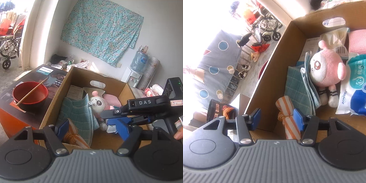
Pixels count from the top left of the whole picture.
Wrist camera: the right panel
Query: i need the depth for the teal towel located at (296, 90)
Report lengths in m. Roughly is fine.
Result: 0.31 metres
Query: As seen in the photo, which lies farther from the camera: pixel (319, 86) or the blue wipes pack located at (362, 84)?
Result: Pixel (319, 86)
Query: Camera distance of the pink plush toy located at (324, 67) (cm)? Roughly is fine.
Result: 19 centimetres
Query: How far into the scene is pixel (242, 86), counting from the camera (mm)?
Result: 2132 millimetres
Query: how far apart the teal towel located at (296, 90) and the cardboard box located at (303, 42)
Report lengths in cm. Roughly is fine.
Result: 19 centimetres
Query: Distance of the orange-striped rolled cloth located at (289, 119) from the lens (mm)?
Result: 259 millimetres
